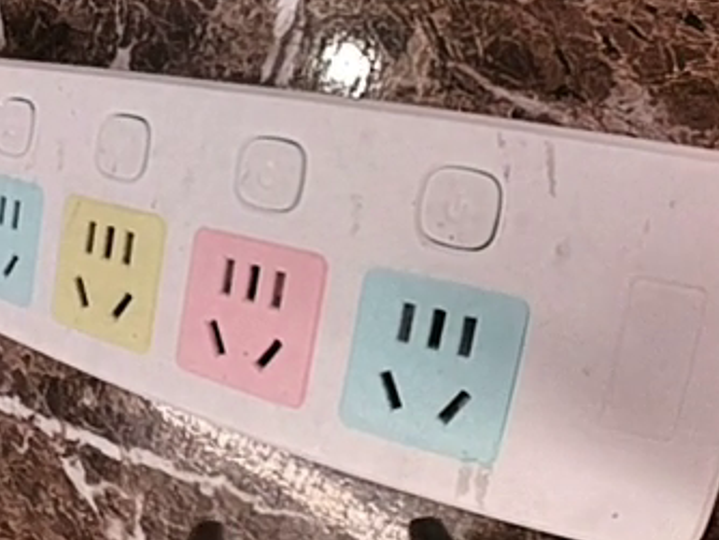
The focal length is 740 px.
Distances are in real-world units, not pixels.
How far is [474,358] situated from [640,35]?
3.18 inches

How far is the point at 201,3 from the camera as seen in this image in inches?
7.63

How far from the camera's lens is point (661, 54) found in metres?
0.15

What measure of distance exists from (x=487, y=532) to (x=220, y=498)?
0.249 ft

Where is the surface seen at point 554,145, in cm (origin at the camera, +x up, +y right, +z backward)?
(2.2, 3.6, -13.2)

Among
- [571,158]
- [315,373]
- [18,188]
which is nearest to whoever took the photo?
[571,158]

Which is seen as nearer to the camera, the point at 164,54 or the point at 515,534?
the point at 515,534

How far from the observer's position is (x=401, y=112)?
143 mm

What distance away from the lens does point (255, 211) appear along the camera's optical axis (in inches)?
6.17

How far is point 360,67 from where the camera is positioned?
177 millimetres

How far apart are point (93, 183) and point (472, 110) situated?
94 millimetres

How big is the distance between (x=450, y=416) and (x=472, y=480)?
0.046 feet

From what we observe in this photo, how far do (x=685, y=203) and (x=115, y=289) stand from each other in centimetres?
12.9

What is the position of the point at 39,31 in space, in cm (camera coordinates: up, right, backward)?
(7.7, -10.6, -21.9)

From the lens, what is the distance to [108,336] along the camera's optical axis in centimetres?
17.5

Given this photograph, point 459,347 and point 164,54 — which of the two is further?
point 164,54

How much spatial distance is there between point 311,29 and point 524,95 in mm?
58

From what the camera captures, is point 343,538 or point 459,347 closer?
point 459,347

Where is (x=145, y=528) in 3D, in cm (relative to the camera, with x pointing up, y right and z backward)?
(-8.1, -6.5, -21.4)

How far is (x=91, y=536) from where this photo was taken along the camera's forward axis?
0.22m

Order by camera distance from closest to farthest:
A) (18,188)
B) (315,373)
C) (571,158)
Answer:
(571,158) < (315,373) < (18,188)

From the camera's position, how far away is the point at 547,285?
134mm

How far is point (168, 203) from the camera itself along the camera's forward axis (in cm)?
16.5
